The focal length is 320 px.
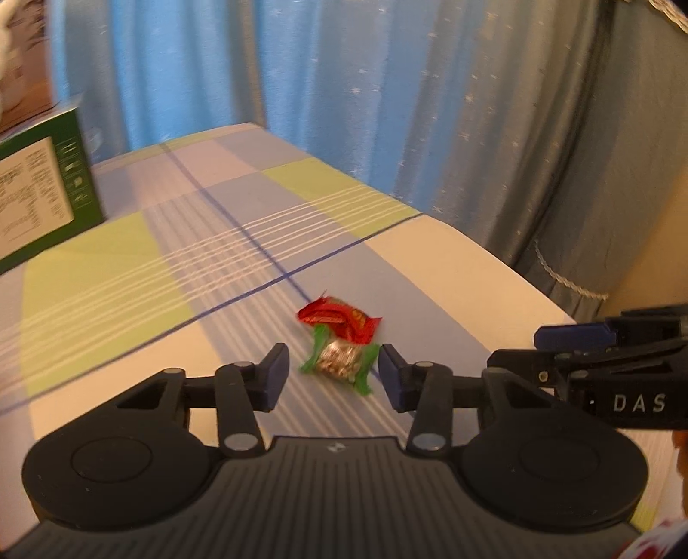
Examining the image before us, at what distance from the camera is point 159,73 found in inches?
18.51

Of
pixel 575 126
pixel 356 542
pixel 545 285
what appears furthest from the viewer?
pixel 545 285

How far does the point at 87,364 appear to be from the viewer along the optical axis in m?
0.160

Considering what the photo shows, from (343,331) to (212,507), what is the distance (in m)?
0.154

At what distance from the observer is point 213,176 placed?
1.161 feet

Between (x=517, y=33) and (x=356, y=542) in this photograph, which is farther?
(x=517, y=33)

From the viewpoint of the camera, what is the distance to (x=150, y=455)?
49mm

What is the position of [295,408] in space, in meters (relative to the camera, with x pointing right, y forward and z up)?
(-0.022, 0.164, -0.074)

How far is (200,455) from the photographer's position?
5.3cm

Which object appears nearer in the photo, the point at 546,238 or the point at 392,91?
the point at 392,91

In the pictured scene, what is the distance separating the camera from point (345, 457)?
0.183ft

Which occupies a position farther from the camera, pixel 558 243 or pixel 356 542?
pixel 558 243

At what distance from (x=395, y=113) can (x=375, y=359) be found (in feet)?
2.220

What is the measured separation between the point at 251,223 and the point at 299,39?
0.481 m

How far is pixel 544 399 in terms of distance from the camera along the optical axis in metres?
0.068

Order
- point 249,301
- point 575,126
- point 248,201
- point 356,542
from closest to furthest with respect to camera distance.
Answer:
point 356,542
point 249,301
point 248,201
point 575,126

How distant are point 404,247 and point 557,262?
3.150 feet

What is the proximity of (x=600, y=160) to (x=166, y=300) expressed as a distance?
3.556ft

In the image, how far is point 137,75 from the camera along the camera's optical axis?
1.412 feet

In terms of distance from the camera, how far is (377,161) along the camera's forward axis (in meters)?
0.767

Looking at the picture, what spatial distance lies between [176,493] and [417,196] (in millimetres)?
973

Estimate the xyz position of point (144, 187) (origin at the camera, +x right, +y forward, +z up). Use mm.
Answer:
(-234, 333, 104)

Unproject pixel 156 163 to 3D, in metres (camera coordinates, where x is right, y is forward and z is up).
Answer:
(-0.255, 0.387, 0.155)
